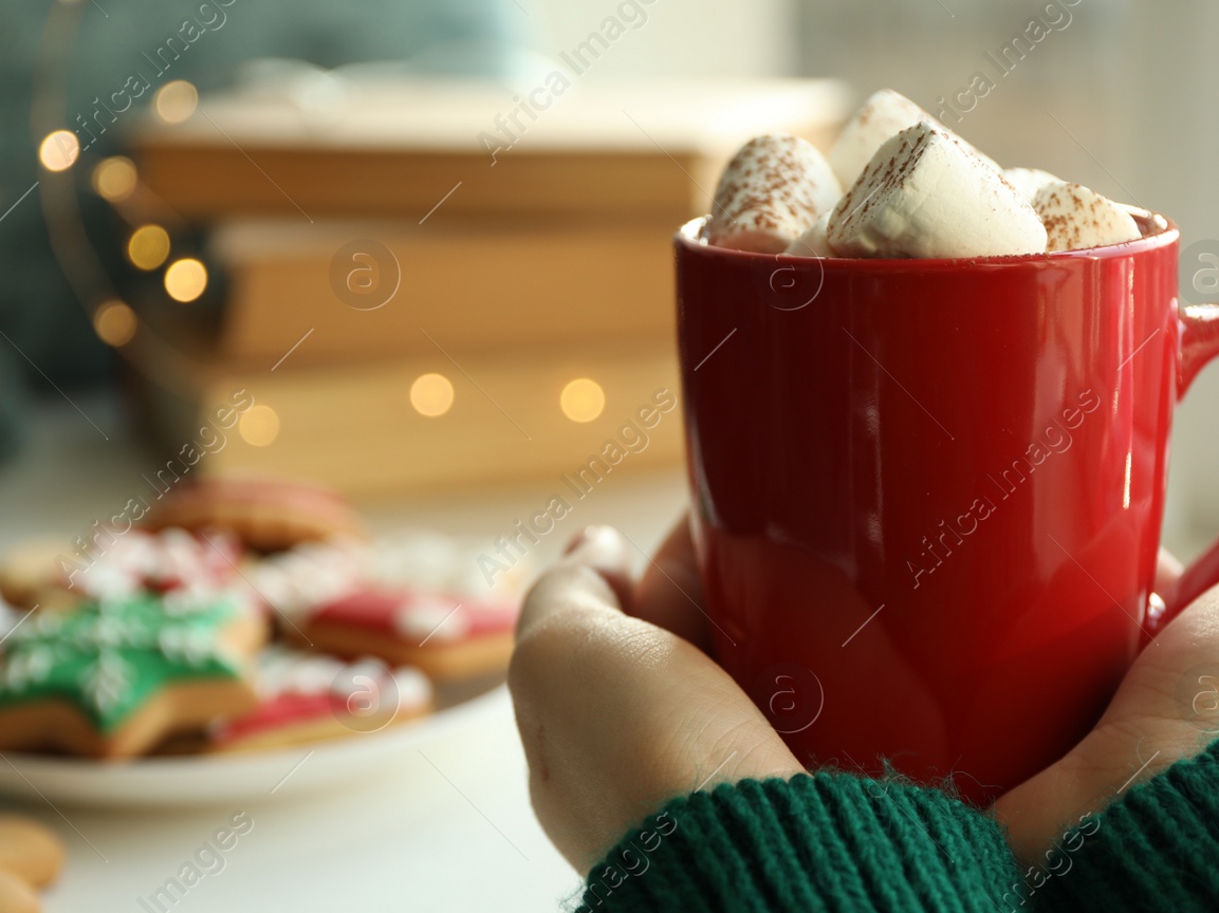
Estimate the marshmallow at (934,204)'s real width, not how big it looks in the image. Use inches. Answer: About 1.0in.
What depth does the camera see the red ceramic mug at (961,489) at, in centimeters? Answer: 43.7cm, roughly.
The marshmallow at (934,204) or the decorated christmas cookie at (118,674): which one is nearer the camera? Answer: Closer: the marshmallow
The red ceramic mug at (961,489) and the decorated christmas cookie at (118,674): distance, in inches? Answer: approx 9.9in
